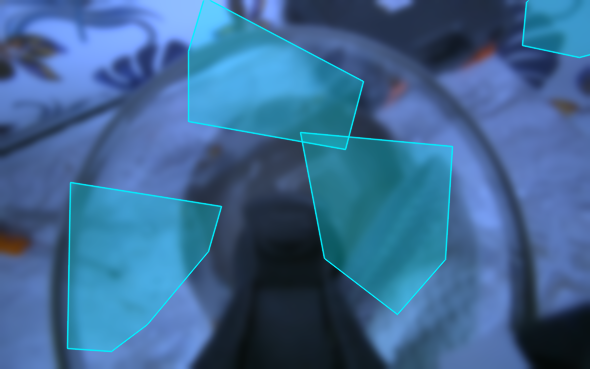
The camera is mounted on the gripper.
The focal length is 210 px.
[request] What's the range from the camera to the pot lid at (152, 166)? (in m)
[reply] Approximately 0.357 meters.
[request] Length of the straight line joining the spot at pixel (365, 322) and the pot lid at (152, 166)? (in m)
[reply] Around 0.386 meters.
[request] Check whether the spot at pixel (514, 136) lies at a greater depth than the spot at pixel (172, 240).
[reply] Yep
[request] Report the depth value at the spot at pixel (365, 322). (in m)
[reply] Around 0.100 meters.
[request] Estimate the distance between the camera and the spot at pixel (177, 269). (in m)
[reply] Roughly 0.307 meters from the viewpoint.
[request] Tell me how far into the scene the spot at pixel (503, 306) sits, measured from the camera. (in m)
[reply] Depth: 0.301 meters.
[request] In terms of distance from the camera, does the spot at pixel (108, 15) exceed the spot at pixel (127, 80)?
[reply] Nope
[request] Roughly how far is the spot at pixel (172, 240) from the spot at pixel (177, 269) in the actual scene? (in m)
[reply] Around 0.042 meters.
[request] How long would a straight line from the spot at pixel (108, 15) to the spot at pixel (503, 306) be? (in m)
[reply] It comes to 0.704 meters.
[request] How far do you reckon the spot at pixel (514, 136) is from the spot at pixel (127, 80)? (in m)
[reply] 0.759 meters or so.
